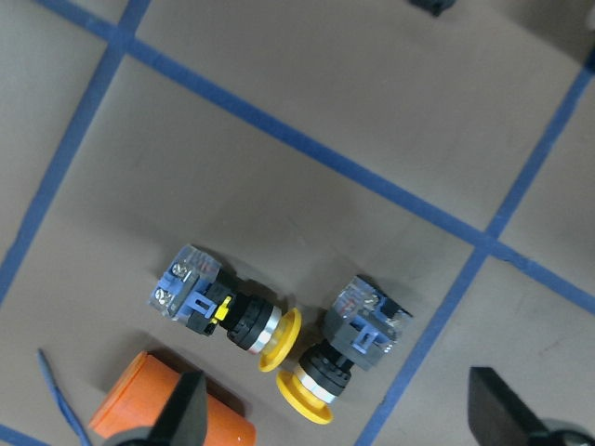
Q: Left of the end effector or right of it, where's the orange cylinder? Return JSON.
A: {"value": "left"}
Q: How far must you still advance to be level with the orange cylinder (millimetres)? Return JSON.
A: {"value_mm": 53}
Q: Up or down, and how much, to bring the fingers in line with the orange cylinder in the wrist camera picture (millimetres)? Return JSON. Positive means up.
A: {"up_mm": -40}
